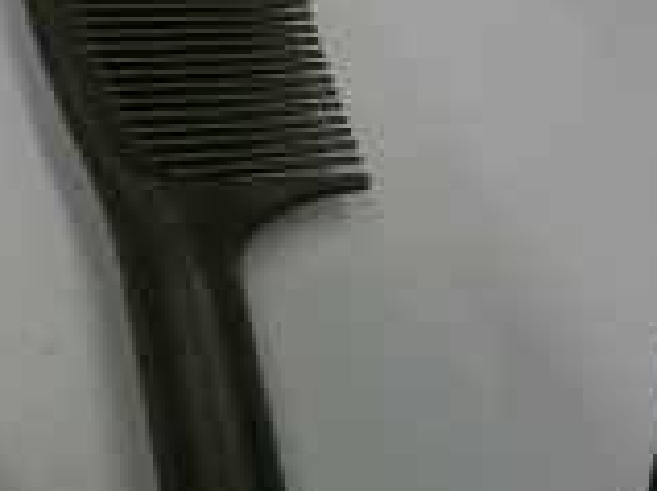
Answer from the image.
how far away is the spot at 2,216 from the camera in this shot
In centimetres, please. A rough figure will do. Answer in JSON.
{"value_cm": 14}

Depth ordering question: the dark brown plastic comb at 200,220 in front of the spot at 456,158 relative to the camera? Answer in JSON.
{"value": true}

depth check: the spot at 76,381 vs the spot at 493,278, which is farther
Answer in JSON.
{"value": "spot at 493,278"}

In this picture, how far from the camera is the spot at 328,398? In centimetres, please. A rough figure will do. Answer in JSON.
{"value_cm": 15}

Quick one: depth of the spot at 22,146? In centimetres, please. A rough figure will do. Answer in JSON.
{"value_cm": 15}

What is the distance between the camera and the spot at 324,208? In centimetres, please. A rough figure will do. Answer in JSON.
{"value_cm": 16}

